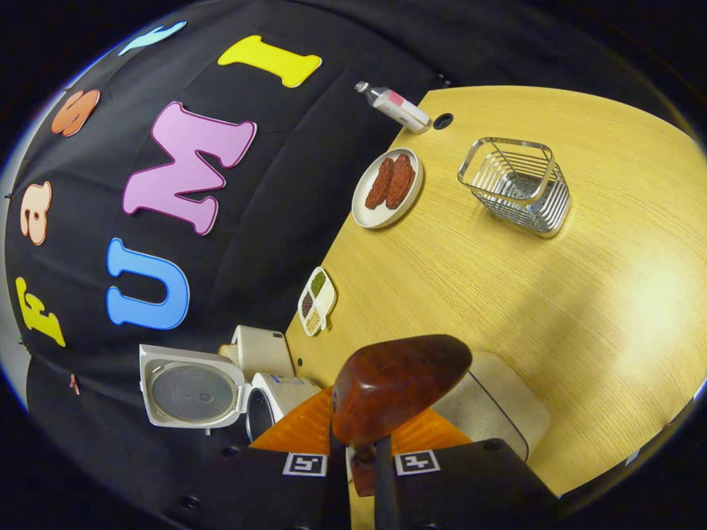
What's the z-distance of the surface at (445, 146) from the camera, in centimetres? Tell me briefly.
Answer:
The estimated depth of the surface at (445, 146) from the camera is 42.0 cm.
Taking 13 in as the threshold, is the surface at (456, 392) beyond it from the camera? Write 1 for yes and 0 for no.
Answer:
0
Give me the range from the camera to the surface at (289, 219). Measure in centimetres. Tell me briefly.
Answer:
Relative to the camera, the surface at (289, 219) sits at a depth of 69.8 cm.
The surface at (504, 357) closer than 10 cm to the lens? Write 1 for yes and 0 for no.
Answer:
0
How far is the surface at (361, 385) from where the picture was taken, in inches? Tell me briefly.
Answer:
The surface at (361, 385) sits 2.9 in from the camera.
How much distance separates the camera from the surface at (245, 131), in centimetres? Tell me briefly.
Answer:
The surface at (245, 131) has a depth from the camera of 52.6 cm.
